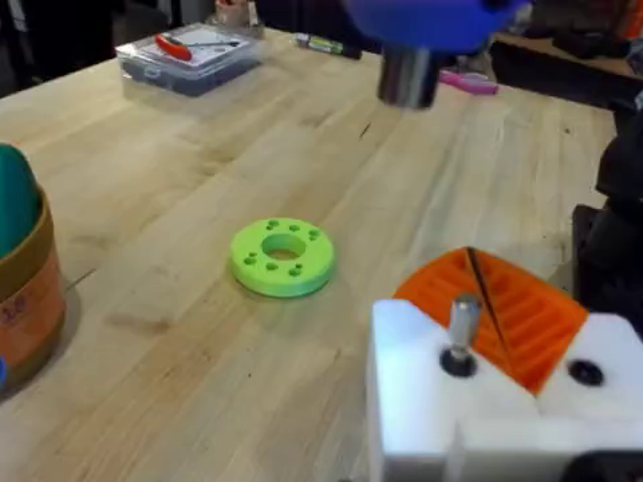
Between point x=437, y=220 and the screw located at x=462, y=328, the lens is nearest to the screw located at x=462, y=328.
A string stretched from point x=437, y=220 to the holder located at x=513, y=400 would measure 41.8 cm.
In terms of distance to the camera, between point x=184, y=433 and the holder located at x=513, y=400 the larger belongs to point x=184, y=433.
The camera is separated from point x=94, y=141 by 56.7 cm.
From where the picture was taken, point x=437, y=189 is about 55.7 cm away.
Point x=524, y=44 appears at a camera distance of 167.3 cm.
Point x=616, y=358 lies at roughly 11.1 cm from the camera.
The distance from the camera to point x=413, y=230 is 48.7 cm.
